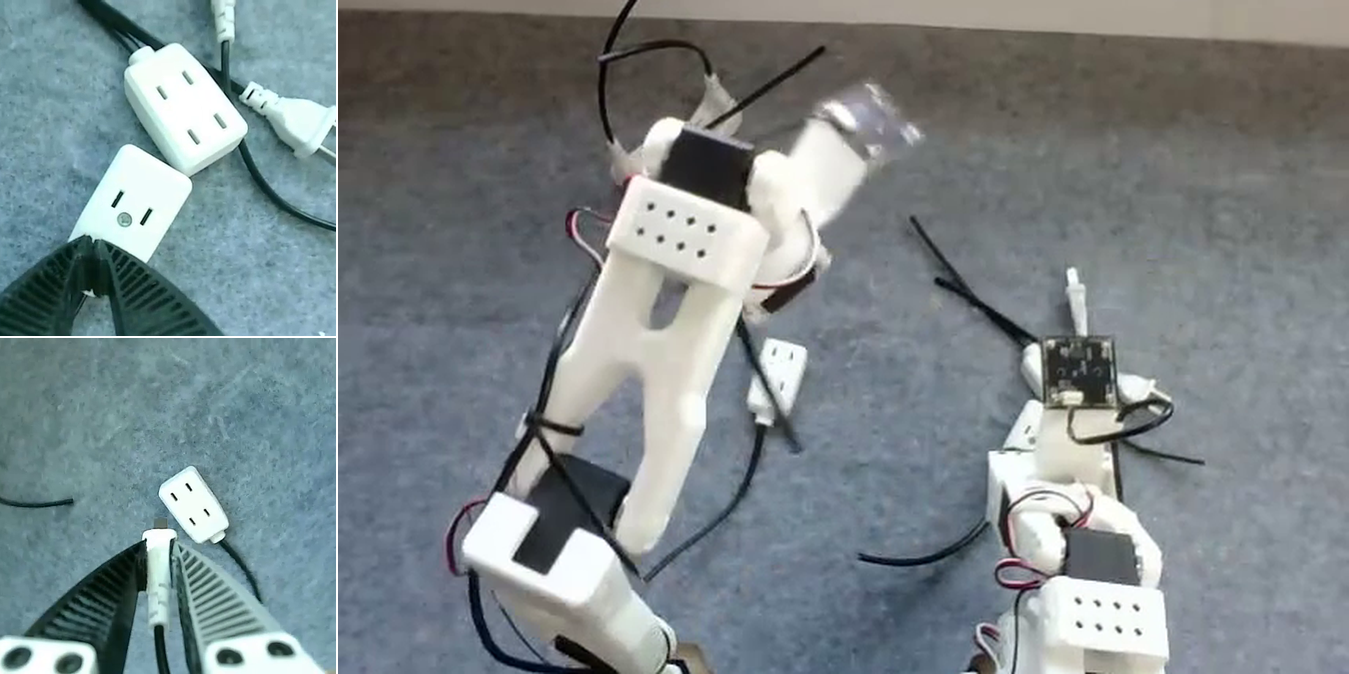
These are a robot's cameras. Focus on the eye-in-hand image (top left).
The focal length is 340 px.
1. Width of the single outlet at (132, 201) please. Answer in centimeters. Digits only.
2.8
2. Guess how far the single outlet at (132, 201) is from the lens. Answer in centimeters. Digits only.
11.5
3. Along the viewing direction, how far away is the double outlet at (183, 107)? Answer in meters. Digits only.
0.128
